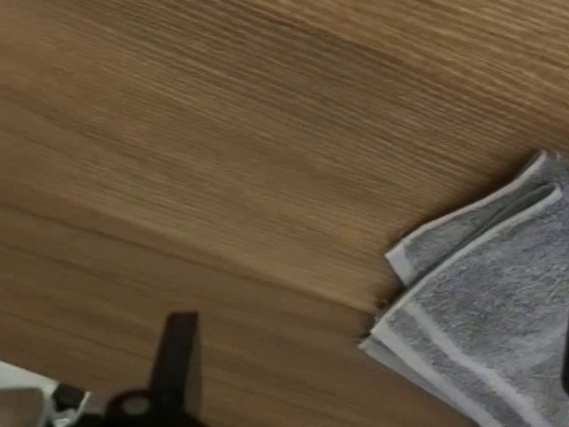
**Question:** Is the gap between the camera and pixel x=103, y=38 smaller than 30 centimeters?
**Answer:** no

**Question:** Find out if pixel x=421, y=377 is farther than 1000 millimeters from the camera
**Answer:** no

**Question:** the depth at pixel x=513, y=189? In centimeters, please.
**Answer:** 43.4 centimeters

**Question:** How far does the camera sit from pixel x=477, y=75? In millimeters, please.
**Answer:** 418 millimeters

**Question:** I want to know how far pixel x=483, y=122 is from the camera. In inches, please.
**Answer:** 16.9 inches

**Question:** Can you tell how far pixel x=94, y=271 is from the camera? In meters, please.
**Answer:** 0.512 meters

